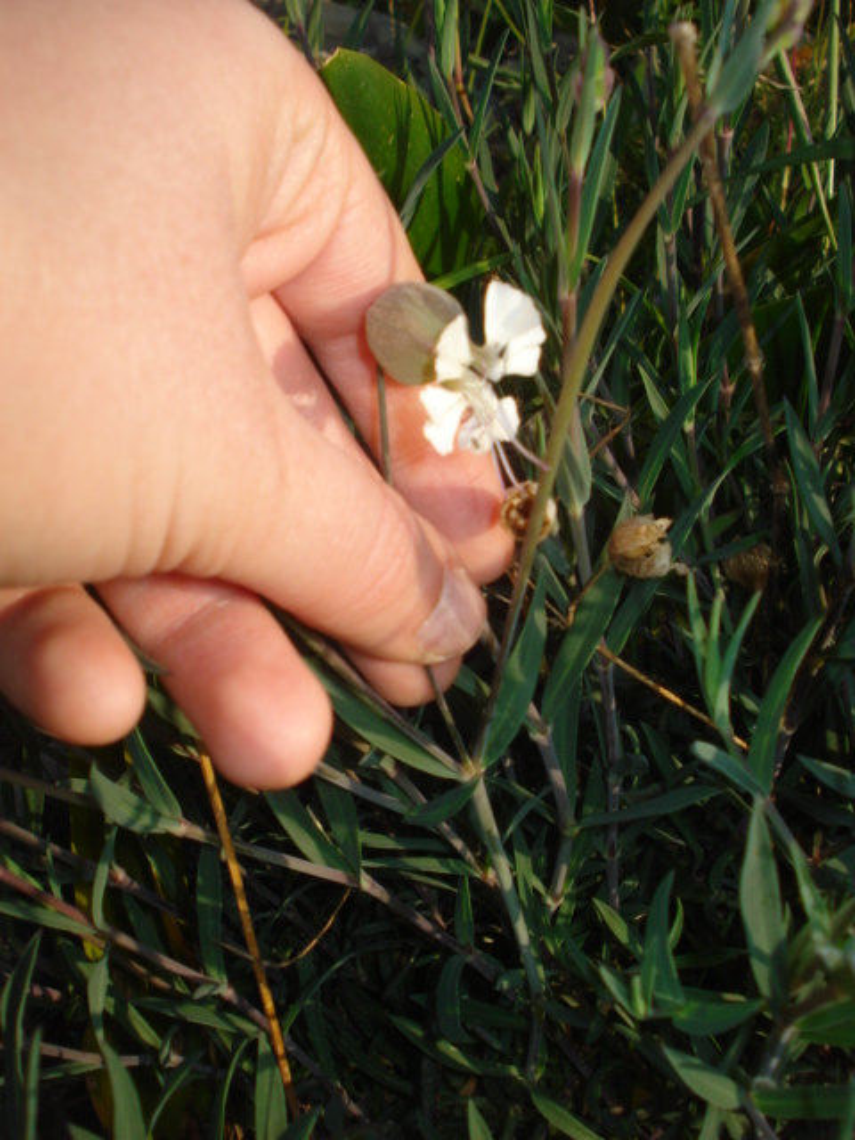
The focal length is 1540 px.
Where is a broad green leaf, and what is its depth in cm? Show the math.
Location: (405, 155)
Endpoints: (342, 48), (465, 259)
Apparent span = √((465 − 342)² + (259 − 48)²) = 244 px
True span ≈ 5.6 cm
Depth = focal length × true span / apparent span = 1540 × 5.6 / 244 = 35.3 cm
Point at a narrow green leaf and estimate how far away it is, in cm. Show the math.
Location: (763, 911)
Endpoints: (754, 802), (773, 1009)
Apparent span = √((773 − 754)² + (1009 − 802)²) = 208 px
True span ≈ 3.2 cm
Depth = focal length × true span / apparent span = 1540 × 3.2 / 208 = 23.7 cm
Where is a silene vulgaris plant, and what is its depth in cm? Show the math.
Location: (460, 362)
Endpoints: (401, 285), (538, 465)
Apparent span = √((538 − 401)² + (465 − 285)²) = 226 px
True span ≈ 4.0 cm
Depth = focal length × true span / apparent span = 1540 × 4.0 / 226 = 27.3 cm
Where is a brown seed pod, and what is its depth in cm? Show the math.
Location: (643, 547)
Endpoints: (613, 531), (684, 570)
Apparent span = √((684 − 613)² + (570 − 531)²) = 81 px
True span ≈ 1.5 cm
Depth = focal length × true span / apparent span = 1540 × 1.5 / 81 = 28.5 cm
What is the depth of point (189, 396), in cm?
24.5
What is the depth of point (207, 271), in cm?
24.7
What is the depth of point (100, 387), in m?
0.238
